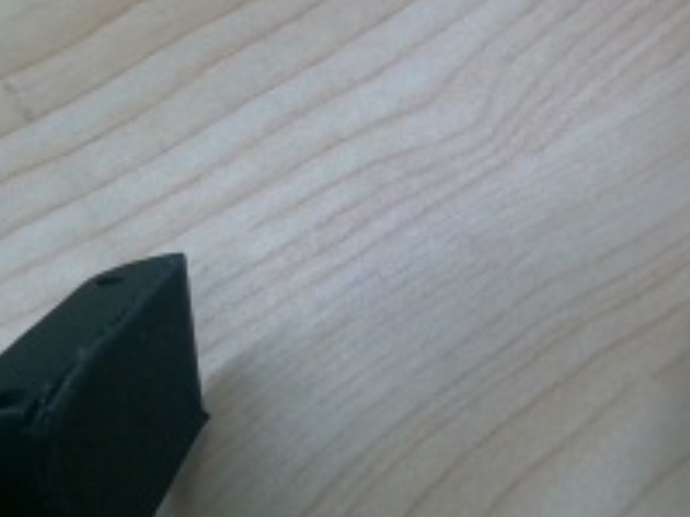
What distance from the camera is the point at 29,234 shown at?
0.119 metres

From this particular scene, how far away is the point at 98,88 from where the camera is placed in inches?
5.19

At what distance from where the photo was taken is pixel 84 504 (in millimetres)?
67

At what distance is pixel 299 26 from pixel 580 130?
5.3cm

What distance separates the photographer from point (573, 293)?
0.349 ft

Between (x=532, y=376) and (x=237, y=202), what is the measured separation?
52 millimetres

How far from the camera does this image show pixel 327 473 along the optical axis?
0.318ft

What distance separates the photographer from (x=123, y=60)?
5.30 inches

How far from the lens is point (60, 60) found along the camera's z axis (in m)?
0.136

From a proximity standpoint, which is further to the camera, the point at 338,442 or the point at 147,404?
the point at 338,442

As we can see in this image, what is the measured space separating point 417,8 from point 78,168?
64 millimetres

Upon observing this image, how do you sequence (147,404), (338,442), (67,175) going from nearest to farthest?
(147,404) → (338,442) → (67,175)

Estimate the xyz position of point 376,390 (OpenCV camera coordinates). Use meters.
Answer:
(0.005, 0.018, 0.102)

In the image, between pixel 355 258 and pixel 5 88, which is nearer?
pixel 355 258

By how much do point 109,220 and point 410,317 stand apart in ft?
0.160

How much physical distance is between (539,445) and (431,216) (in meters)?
0.038

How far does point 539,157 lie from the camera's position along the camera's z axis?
4.65 inches

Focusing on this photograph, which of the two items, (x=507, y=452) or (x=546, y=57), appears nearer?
(x=507, y=452)

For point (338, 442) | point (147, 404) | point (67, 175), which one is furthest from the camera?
point (67, 175)

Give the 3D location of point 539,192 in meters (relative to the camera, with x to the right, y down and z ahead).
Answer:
(0.030, -0.010, 0.115)

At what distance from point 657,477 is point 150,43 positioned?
0.354ft

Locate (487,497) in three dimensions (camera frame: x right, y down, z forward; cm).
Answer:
(1.8, 3.1, 9.3)

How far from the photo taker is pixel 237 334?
4.24 inches
